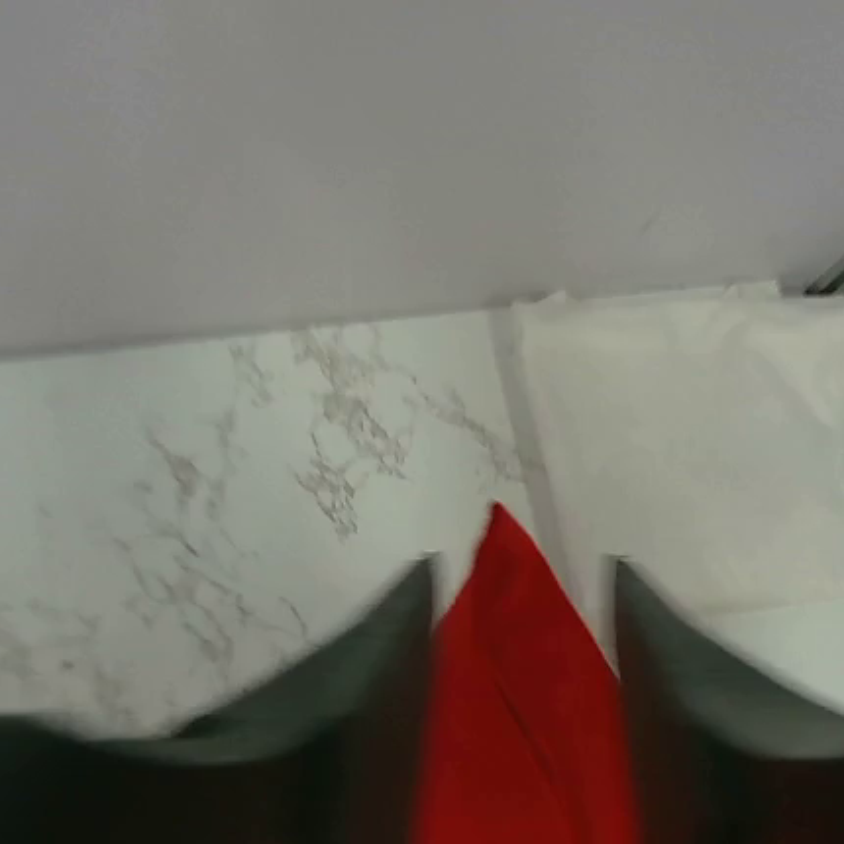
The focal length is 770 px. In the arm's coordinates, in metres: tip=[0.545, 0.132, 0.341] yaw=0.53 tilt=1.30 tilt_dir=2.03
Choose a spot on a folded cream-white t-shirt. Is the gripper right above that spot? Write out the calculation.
Folded cream-white t-shirt: at (693, 434)
Going straight down, the gripper lands at: (381, 735)
Gap right in the image ≈ 0.194 m
Gap up in the image ≈ 0.197 m
Image right, in the arm's axes = (cos(yaw), sin(yaw)) = (cos(0.53), sin(0.53)) = (0.863, 0.506)
Image up, in the arm's axes = (-sin(yaw), cos(yaw)) = (-0.506, 0.863)
Move = gap right × image right + gap up × image up = 0.194 × (0.863, 0.506) + 0.197 × (-0.506, 0.863) = (0.068, 0.268) m
Goal = tip + move = (0.545, 0.132) + (0.068, 0.268) = (0.613, 0.400) m
Length of the move = √(0.068² + 0.268²) = 0.276 m
Lined up (within 0.02 m)? 0.276 ≥ 0.02, so no
